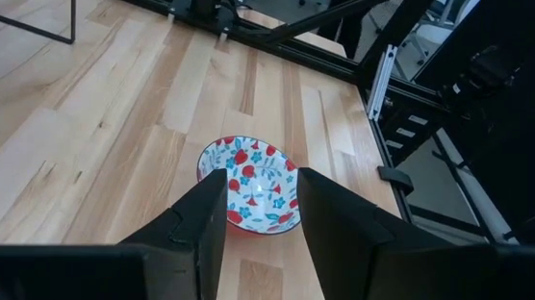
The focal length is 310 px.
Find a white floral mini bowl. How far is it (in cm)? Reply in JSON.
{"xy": [249, 185], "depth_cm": 36.8}
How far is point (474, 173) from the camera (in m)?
2.139
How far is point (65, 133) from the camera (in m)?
0.349
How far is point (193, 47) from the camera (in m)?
0.565
